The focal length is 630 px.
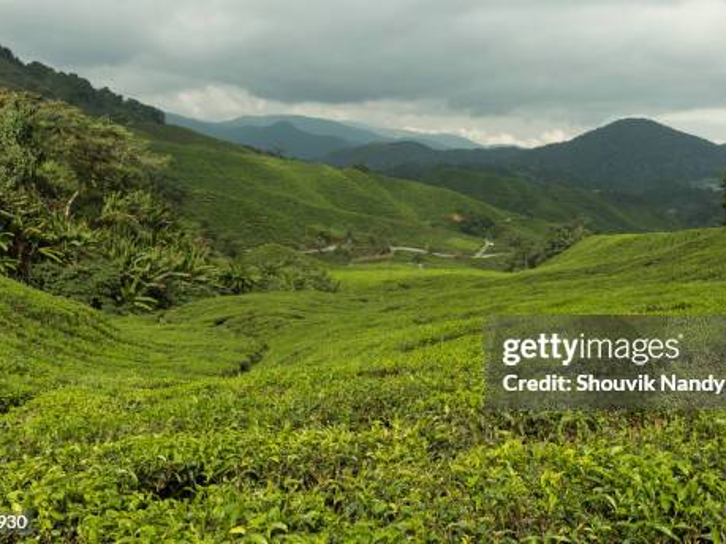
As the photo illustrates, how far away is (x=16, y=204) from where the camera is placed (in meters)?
50.6

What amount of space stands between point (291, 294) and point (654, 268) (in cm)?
3702

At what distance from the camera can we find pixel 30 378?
19985 millimetres

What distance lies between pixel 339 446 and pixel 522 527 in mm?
3229

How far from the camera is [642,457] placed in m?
7.90

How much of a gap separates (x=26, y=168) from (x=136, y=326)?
26884 millimetres

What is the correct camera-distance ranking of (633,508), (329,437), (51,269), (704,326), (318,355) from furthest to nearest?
(51,269), (318,355), (704,326), (329,437), (633,508)

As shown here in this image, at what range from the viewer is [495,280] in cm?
6384

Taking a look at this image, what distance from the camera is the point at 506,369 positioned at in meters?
11.0

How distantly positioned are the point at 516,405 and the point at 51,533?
24.2 feet

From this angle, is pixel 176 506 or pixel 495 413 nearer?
pixel 176 506

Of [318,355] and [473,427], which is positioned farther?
[318,355]

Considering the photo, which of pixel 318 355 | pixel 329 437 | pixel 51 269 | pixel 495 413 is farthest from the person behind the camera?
pixel 51 269

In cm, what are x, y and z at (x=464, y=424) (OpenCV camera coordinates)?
(179, 270, 1098)

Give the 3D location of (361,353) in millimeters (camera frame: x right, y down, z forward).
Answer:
(-48, 3426, 26323)

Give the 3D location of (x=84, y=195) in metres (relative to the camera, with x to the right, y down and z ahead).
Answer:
(-34.63, -9.56, 80.09)

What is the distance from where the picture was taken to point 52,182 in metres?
66.0

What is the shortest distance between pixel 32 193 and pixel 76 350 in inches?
1505

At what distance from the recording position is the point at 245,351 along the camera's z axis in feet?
134

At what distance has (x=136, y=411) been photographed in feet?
48.7

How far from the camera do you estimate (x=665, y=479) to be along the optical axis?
7018 mm

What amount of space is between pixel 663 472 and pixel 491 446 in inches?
123
